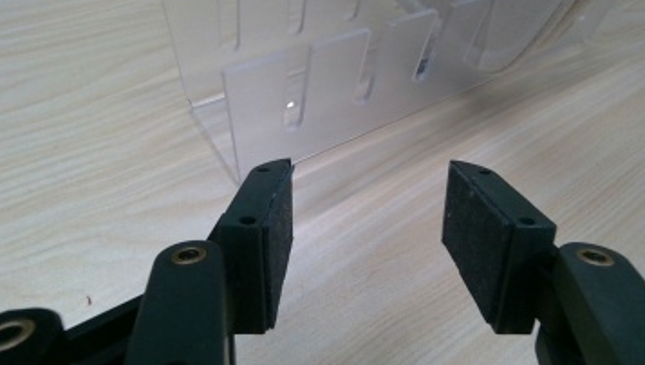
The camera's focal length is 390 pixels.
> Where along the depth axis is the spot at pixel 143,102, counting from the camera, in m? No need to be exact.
About 0.23m.
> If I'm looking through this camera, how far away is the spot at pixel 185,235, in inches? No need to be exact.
About 7in.
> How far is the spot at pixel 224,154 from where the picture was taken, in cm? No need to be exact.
About 21cm.
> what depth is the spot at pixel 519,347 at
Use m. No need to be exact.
About 0.15m.
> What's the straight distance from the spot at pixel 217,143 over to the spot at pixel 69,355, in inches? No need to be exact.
About 6in.
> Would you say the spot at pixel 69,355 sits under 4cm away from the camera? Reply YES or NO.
NO.
